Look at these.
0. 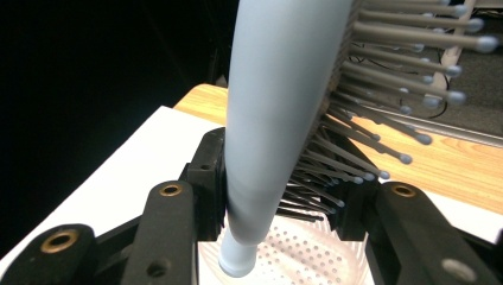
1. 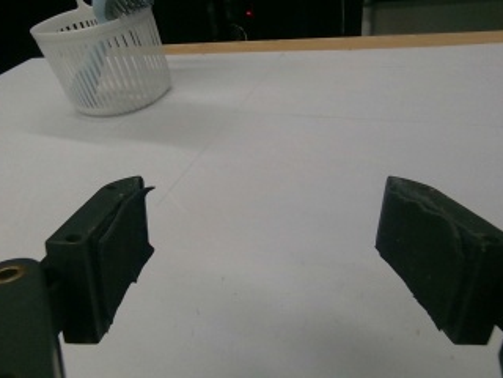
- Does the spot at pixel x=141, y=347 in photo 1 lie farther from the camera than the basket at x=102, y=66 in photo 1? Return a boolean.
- false
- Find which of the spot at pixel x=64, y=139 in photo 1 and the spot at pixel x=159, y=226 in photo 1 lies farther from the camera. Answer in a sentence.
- Of the pair the spot at pixel x=64, y=139 in photo 1 and the spot at pixel x=159, y=226 in photo 1, the one farther out is the spot at pixel x=64, y=139 in photo 1.
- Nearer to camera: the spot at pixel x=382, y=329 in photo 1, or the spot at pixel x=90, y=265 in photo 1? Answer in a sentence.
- Of the spot at pixel x=90, y=265 in photo 1 and the spot at pixel x=382, y=329 in photo 1, the one nearer the lens is the spot at pixel x=90, y=265 in photo 1.
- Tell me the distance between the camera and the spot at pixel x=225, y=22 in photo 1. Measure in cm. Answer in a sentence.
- The spot at pixel x=225, y=22 in photo 1 appears at a camera distance of 191.2 centimetres.
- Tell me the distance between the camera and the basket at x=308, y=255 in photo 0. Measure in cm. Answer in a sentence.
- Along the camera's viewing axis, the basket at x=308, y=255 in photo 0 is 25.6 centimetres out.
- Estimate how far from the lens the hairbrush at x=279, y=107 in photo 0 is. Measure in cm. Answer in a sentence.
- Relative to the camera, the hairbrush at x=279, y=107 in photo 0 sits at a depth of 5.5 centimetres.
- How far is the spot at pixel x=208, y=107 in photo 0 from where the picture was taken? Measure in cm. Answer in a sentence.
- Seen from the camera, the spot at pixel x=208, y=107 in photo 0 lies at a depth of 49.2 centimetres.
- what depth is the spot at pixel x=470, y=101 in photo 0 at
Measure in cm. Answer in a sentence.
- Seen from the camera, the spot at pixel x=470, y=101 in photo 0 lies at a depth of 111.3 centimetres.
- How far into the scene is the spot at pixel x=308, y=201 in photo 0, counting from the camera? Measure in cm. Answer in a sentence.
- Seen from the camera, the spot at pixel x=308, y=201 in photo 0 lies at a depth of 9.5 centimetres.
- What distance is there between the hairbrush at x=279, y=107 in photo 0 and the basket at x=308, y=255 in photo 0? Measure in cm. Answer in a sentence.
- Going straight from the hairbrush at x=279, y=107 in photo 0 to the basket at x=308, y=255 in photo 0 covers 23.9 centimetres.
